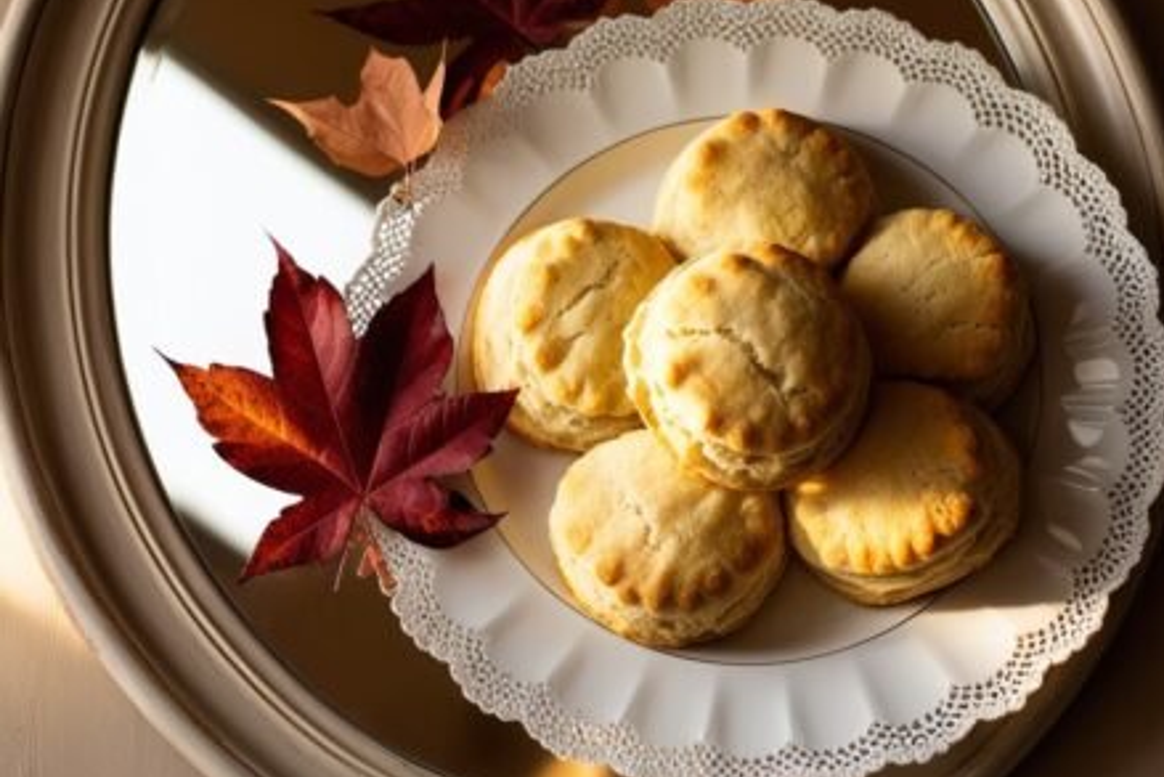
The distance from the camera to the scone at (749, 367) is 0.835 metres.
The autumn leaf at (348, 422) appears at a camera distance of 0.880 metres.
The segment joining the autumn leaf at (348, 422) and the scone at (749, 367) has a length of 0.132 metres.
Pixel (475, 9) has a depth from the camera of 0.933 metres.
Going straight from pixel (550, 149) to pixel (475, 9) covers 0.065 metres.
Judging by eye, pixel (213, 582) is 0.908 metres from the camera.
From where the picture was taken, pixel (550, 149) is about 0.898 metres away.
Pixel (558, 597) lies at roughly 0.869 metres from the camera.
